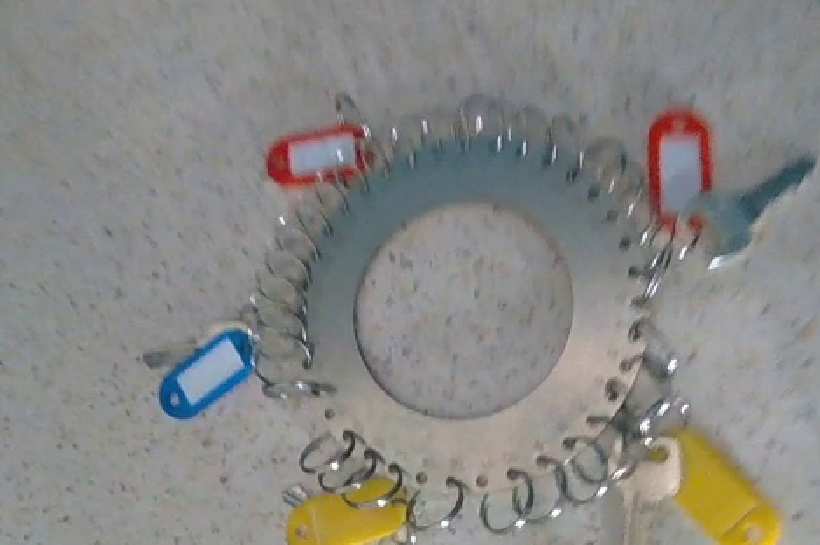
What would you say the width of the red tag seen at 679,149 is?
Roughly 2.2 cm.

What's the biggest dimension of the red tag seen at 679,149?
Somewhere around 3.9 cm.

How long is the blue-tagged key seen at 221,364 please?
I make the blue-tagged key seen at 221,364 about 4.9 cm.

I'd like the distance from the camera to the yellow-tagged key seen at 719,498.
Roughly 22.5 cm.

Depth to the red tag seen at 679,149, please.
Depth: 25.6 cm.

